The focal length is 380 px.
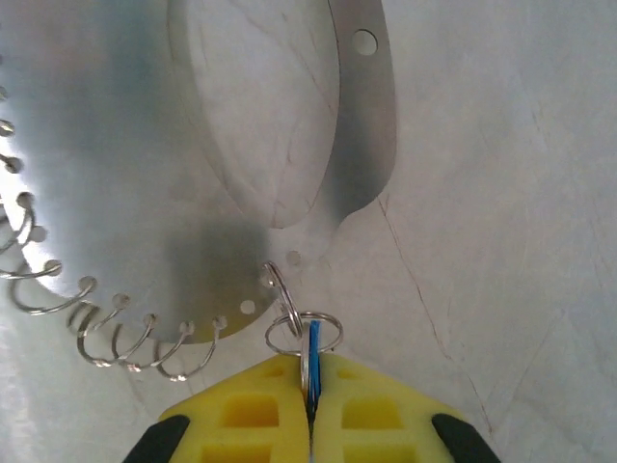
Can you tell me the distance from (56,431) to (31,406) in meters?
0.010

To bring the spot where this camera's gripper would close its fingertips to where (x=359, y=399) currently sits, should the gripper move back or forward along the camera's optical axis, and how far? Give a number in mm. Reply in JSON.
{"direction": "back", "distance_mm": 23}

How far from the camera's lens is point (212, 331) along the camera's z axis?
12.0cm

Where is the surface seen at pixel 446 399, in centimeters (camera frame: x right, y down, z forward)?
(5.4, 6.3, 14.3)

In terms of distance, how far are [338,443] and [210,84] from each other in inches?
4.29

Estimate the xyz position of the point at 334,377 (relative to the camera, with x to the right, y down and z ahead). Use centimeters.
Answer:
(0.6, 3.0, 7.8)

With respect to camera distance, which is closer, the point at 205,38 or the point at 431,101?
the point at 205,38

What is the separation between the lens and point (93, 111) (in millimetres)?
113

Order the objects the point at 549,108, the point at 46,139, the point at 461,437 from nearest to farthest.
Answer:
the point at 461,437 < the point at 46,139 < the point at 549,108

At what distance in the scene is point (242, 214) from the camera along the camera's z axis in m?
0.124

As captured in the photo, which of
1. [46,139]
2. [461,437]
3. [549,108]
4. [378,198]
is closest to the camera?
[461,437]

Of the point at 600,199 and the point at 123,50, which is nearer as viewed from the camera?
the point at 123,50

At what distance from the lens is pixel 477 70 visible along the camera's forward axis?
0.150 m

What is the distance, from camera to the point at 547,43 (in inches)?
6.26

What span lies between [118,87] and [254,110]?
1.65 inches

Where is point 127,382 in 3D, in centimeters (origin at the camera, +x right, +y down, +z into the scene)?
(-5.3, 4.5, 11.4)

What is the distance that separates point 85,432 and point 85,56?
0.112 metres

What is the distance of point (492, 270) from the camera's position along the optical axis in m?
0.149

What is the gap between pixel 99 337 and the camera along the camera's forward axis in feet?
0.368

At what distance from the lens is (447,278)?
5.67 inches

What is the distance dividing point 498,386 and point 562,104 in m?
0.121

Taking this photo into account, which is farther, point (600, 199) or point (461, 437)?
point (600, 199)

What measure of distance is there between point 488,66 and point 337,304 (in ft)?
0.369

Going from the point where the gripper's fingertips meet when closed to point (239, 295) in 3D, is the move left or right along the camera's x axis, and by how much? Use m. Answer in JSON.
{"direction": "left", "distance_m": 0.022}

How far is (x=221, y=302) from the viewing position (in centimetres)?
12.1

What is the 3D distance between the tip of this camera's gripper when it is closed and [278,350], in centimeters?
3.2

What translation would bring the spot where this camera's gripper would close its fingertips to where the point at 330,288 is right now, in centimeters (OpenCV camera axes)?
(0.8, -1.6, 3.9)
